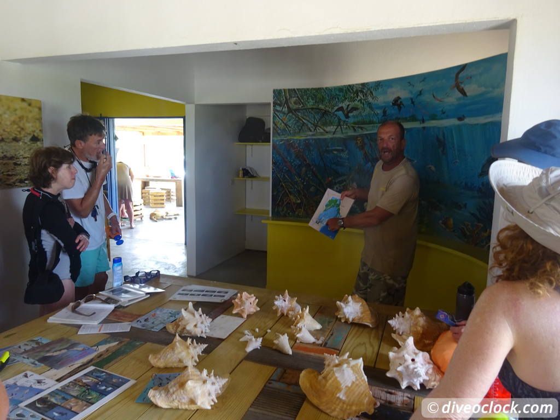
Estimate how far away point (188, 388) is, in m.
1.218
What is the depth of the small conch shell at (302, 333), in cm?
166.1
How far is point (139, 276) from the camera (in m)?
2.393
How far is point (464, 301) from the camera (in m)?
1.675
